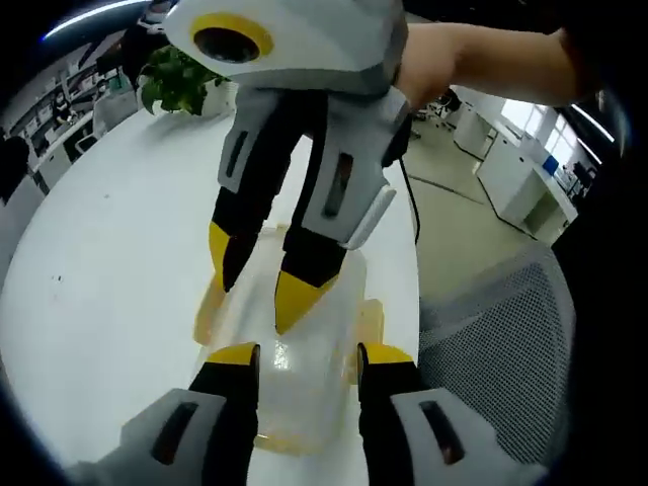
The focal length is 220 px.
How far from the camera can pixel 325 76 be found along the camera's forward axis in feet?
0.174

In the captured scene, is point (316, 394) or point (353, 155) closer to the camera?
point (353, 155)

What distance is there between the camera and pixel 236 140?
3.85 inches

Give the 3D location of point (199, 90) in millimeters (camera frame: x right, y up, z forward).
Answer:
(-316, 410, 392)

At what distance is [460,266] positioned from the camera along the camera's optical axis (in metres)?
1.379

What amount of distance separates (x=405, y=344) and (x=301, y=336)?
119mm

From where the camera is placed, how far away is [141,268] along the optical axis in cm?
21.7

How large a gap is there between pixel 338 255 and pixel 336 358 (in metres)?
0.145

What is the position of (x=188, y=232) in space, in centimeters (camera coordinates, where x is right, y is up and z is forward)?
(-18.2, 1.7, 26.1)

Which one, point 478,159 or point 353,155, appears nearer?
point 353,155

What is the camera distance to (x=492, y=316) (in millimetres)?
160

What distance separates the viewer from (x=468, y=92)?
2.161 meters

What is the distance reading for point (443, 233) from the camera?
155.3 centimetres

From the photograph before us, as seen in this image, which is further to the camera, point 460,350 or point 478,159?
point 478,159

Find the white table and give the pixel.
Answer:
(111, 273)

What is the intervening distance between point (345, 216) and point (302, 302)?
0.048 m

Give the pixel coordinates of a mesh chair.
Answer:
[496, 365]

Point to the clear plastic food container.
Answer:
[304,375]

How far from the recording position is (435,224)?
159.9 centimetres

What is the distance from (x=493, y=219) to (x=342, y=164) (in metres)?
2.607
